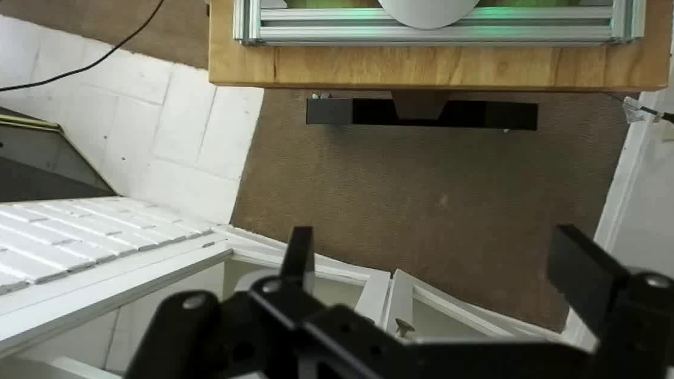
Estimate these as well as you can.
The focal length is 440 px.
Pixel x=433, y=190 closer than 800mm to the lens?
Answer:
no
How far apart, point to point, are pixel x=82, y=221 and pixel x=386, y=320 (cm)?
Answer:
75.6cm or so.
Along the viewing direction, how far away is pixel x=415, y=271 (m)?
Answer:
Approximately 1.303m.
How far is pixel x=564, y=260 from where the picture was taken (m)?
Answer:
It's 0.146m away.
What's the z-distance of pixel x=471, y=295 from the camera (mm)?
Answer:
Around 1278mm.
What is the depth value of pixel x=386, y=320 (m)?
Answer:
Somewhere near 0.793m.
